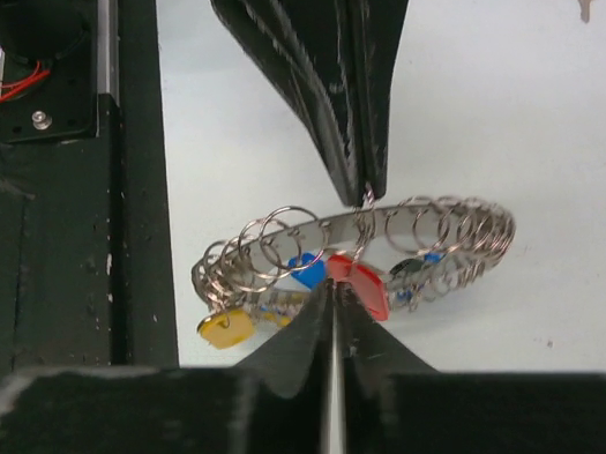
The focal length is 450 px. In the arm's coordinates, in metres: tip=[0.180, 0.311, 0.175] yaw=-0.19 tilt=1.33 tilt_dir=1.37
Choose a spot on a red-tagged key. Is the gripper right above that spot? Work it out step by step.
Red-tagged key: pixel (364, 280)
Where the gripper would land: (323, 369)
Error right in the picture ≈ 0.011 m
Error up in the picture ≈ 0.006 m
Picture right, in the arm's axes = (cos(yaw), sin(yaw)) = (cos(-0.19), sin(-0.19)) = (0.982, -0.189)
Picture up, in the arm's axes = (-sin(yaw), cos(yaw)) = (0.189, 0.982)
Move = error right · picture right + error up · picture up = 0.011 · (0.982, -0.189) + 0.006 · (0.189, 0.982) = (0.012, 0.004) m
New position = tip + move = (0.180, 0.311) + (0.012, 0.004) = (0.192, 0.315) m
Distance to move = √(0.012² + 0.004²) = 0.013 m
Lined up (within 0.02 m)? 0.013 < 0.02, so yes
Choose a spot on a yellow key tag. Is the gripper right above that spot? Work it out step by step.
Yellow key tag: pixel (225, 329)
Where the gripper would land: (323, 369)
Error right in the picture ≈ -0.047 m
Error up in the picture ≈ 0.002 m
Picture right, in the arm's axes = (cos(yaw), sin(yaw)) = (cos(-0.19), sin(-0.19)) = (0.982, -0.189)
Picture up, in the arm's axes = (-sin(yaw), cos(yaw)) = (0.189, 0.982)
Move = error right · picture right + error up · picture up = -0.047 · (0.982, -0.189) + 0.002 · (0.189, 0.982) = (-0.046, 0.011) m
New position = tip + move = (0.180, 0.311) + (-0.046, 0.011) = (0.134, 0.322) m
Distance to move = √((-0.046)² + 0.011²) = 0.047 m
Lined up (within 0.02 m)? 0.047 ≥ 0.02, so no
